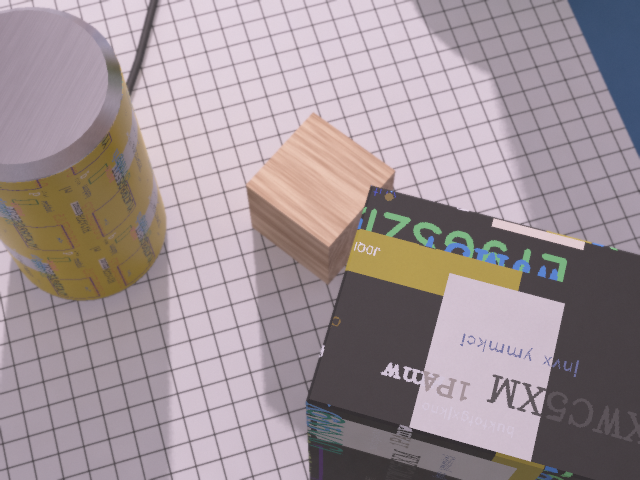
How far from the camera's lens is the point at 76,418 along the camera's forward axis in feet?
1.458

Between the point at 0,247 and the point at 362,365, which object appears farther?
the point at 0,247

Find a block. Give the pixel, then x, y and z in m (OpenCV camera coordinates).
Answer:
(315, 195), at (-0.002, -0.017, 0.436)

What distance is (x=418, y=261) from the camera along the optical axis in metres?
0.302

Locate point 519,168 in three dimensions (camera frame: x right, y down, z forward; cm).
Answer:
(8.7, -3.1, 48.7)

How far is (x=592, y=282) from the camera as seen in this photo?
300 mm

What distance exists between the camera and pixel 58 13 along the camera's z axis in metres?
0.375

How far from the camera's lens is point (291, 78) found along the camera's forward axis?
505mm

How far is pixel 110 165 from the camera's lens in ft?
1.234

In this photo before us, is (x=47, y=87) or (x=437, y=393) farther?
(x=47, y=87)

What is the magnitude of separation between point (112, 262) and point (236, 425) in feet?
0.267

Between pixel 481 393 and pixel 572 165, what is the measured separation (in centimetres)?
22.3

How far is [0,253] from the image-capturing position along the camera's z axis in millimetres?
472

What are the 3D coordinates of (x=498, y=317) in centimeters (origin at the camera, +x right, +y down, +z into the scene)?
(4.8, 2.1, 29.6)

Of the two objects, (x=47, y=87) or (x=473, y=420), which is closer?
(x=473, y=420)

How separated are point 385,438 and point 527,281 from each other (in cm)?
5.7

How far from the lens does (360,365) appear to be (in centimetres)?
29.1

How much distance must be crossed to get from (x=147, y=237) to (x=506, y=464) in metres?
0.203
